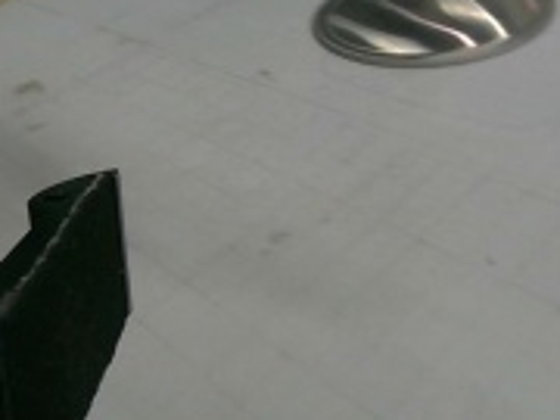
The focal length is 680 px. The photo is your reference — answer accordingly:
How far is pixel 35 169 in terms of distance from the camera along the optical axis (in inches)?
13.88

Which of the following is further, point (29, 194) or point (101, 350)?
point (29, 194)

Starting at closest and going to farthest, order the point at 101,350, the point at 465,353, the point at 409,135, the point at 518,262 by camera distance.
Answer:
the point at 101,350 < the point at 465,353 < the point at 518,262 < the point at 409,135

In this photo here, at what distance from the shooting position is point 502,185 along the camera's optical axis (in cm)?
28.1

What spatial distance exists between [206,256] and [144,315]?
36mm

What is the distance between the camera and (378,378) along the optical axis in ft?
0.72

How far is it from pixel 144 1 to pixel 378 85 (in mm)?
242

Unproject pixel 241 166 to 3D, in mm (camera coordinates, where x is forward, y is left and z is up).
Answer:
(324, 18, 21)

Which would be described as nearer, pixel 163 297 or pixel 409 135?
pixel 163 297

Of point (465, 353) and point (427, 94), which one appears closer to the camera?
point (465, 353)

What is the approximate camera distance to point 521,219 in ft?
0.86

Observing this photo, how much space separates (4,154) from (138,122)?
0.07 m

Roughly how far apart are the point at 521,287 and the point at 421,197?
62 millimetres

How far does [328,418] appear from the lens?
0.690 feet

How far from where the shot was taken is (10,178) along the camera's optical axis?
35.0 centimetres

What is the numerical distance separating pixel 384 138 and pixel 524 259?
0.10 metres

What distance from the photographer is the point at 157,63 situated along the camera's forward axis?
0.43 m

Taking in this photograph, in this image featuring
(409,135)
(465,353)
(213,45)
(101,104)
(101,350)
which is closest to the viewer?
(101,350)

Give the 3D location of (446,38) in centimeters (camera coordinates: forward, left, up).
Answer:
(37.6, -9.4, 9.7)

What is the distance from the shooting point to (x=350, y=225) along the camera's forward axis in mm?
278

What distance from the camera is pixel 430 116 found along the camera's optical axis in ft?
1.08

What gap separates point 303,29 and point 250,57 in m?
0.04

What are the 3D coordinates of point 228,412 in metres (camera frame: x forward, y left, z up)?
(0.218, 0.016, -0.064)
